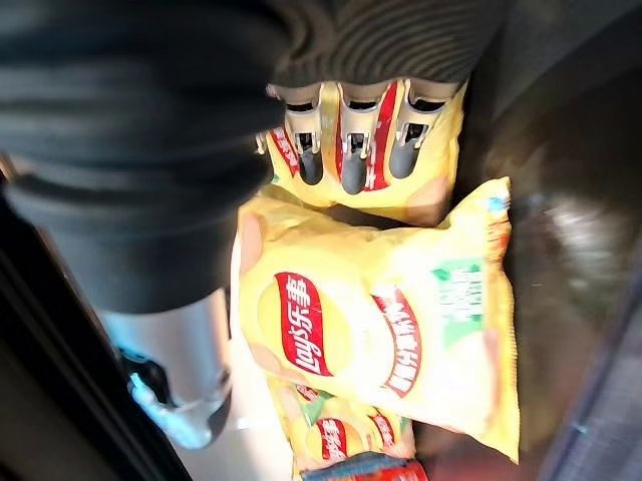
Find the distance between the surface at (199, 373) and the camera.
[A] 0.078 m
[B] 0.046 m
A
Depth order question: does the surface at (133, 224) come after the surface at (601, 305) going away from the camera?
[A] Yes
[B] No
B
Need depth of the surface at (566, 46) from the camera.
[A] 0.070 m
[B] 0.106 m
B
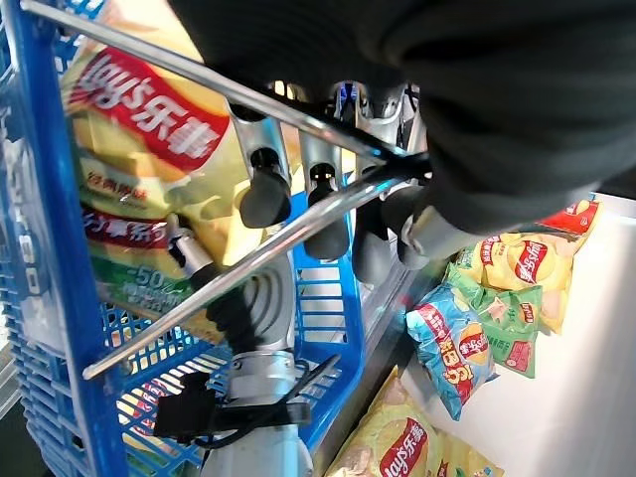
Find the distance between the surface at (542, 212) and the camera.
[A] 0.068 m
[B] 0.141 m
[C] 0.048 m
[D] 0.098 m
A
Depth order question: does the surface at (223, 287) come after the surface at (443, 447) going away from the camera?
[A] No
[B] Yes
A
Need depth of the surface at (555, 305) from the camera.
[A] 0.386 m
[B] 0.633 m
B
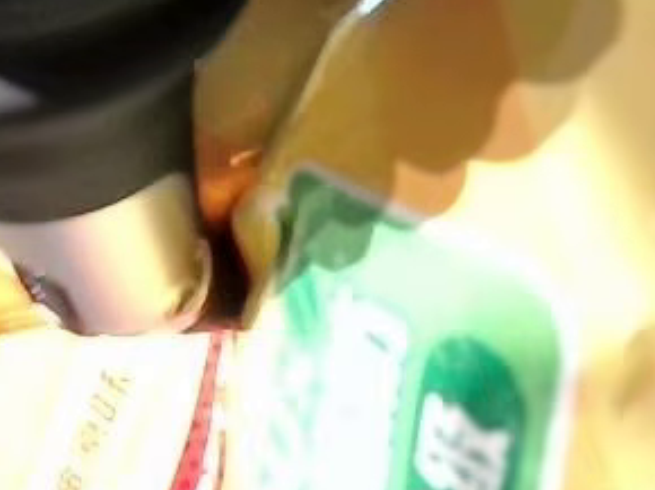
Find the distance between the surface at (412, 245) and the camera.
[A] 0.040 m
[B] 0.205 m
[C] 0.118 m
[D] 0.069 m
D
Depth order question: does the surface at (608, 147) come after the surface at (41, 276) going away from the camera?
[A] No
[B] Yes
A
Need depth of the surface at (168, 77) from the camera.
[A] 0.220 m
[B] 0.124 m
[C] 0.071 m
C
